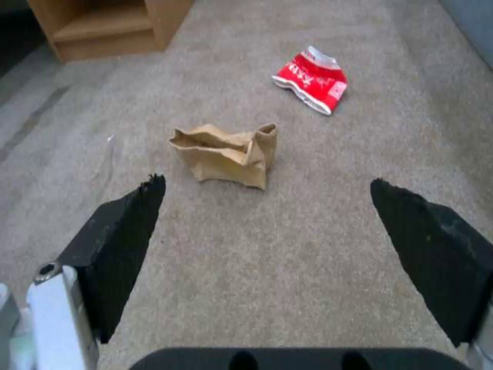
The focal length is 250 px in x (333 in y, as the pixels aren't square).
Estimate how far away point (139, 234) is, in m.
0.100
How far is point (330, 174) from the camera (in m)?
0.422
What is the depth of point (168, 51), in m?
0.802
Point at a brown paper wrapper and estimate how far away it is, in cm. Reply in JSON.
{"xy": [226, 154], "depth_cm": 38.4}
